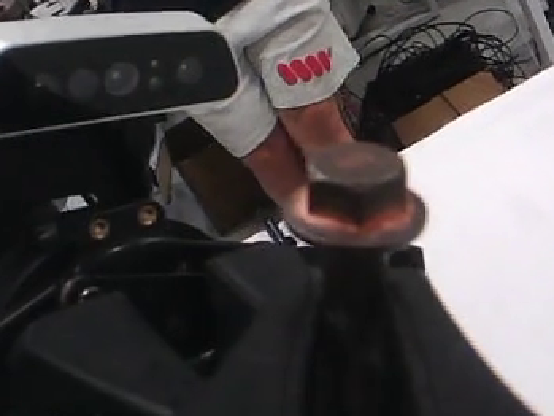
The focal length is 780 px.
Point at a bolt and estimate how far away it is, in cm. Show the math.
Location: (357, 180)
Edges: (310, 184), (405, 184)
Apparent size = 405 − 310 = 95 px
Physical size ≈ 1.2 cm
Depth = focal length × physical size ÷ apparent size = 780 × 1.2 ÷ 95 = 9.9 cm
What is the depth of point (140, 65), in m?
0.208
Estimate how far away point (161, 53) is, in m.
0.211
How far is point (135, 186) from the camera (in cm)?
22.5
